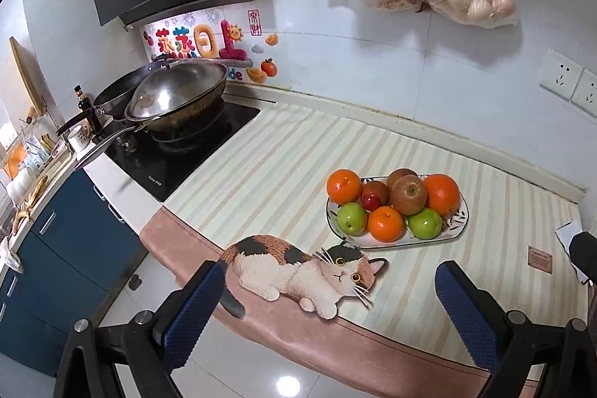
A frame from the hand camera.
the large red-brown apple at x=408, y=195 aperture needed: 0.06 m
Distance (the lidded steel wok at x=179, y=99, the striped cream-and-beige mat at x=285, y=171): 0.32 m
range the small dark-red fruit at x=374, y=196 to the large red-brown apple at x=408, y=195: 0.07 m
more remote of the striped cream-and-beige mat at x=285, y=171 and the large red-brown apple at x=408, y=195: the striped cream-and-beige mat
